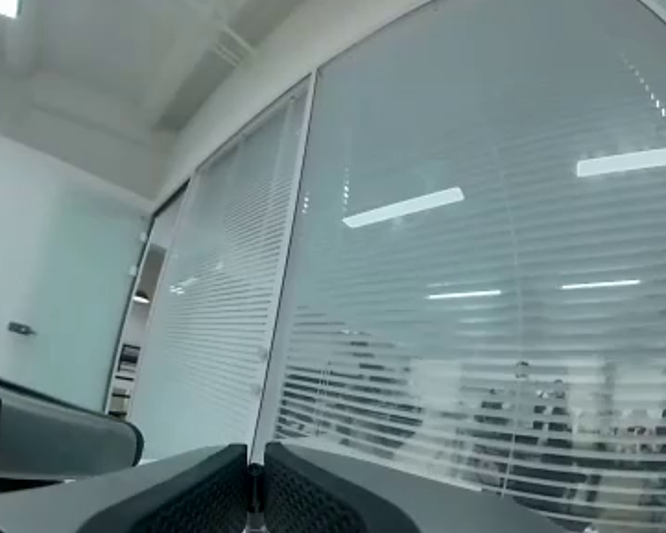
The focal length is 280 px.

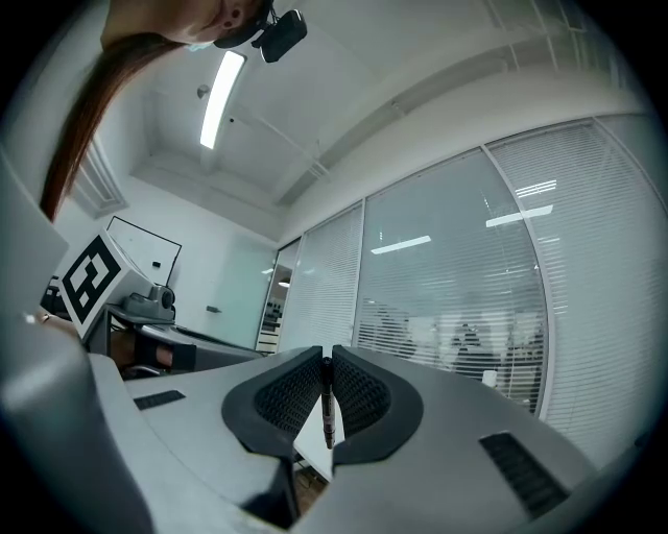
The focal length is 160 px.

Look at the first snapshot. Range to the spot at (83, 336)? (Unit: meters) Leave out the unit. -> 1.51
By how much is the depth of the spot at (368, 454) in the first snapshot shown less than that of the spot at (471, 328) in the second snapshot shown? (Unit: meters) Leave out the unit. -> 0.11
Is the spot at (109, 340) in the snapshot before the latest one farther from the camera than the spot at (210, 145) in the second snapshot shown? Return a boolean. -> true
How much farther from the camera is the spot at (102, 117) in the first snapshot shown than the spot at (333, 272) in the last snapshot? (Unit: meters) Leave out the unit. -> 0.50
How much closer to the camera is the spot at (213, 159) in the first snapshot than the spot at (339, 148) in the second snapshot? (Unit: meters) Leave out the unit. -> 0.48
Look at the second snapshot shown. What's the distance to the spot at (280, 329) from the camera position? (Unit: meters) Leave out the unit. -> 1.70
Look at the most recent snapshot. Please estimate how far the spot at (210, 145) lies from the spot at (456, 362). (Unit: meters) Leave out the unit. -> 2.85
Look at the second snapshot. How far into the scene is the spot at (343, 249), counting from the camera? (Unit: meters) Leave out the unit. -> 1.41
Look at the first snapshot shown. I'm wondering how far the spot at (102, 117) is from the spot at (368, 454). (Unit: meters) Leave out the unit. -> 3.14
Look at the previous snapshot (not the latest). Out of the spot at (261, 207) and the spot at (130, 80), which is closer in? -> spot at (261, 207)
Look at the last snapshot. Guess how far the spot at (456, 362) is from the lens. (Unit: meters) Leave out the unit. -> 0.54
